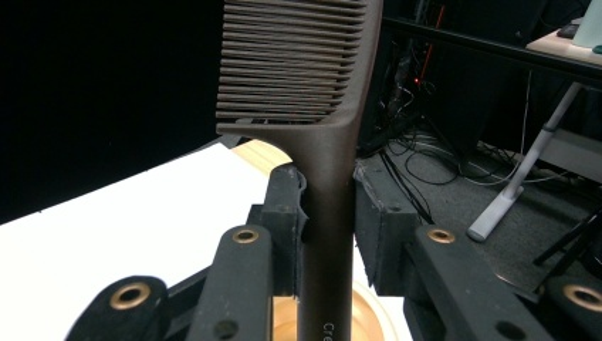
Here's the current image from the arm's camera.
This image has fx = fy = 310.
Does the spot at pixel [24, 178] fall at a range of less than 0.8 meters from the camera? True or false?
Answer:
true
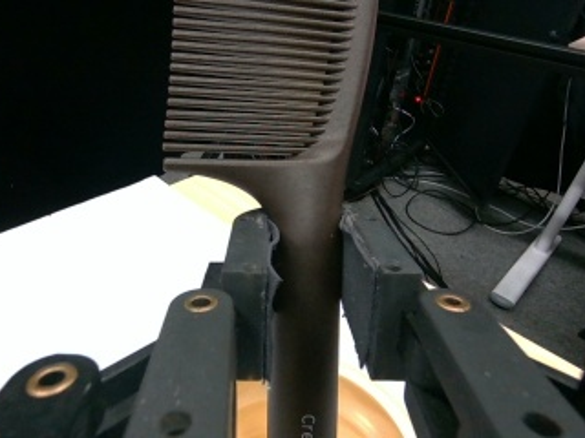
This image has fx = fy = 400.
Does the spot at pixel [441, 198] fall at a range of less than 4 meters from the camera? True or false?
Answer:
true
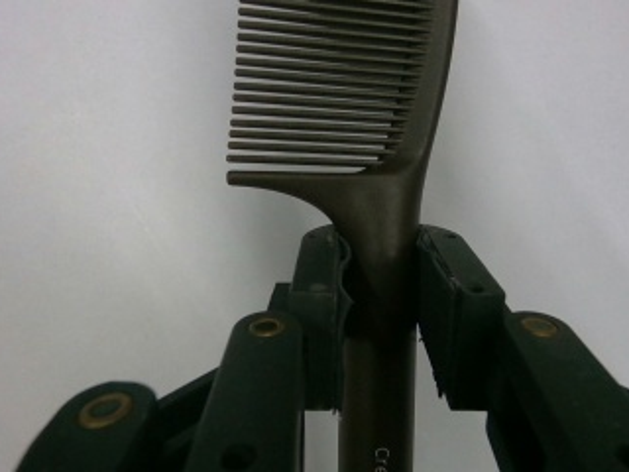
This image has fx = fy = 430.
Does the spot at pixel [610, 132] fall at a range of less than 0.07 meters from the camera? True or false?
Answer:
false
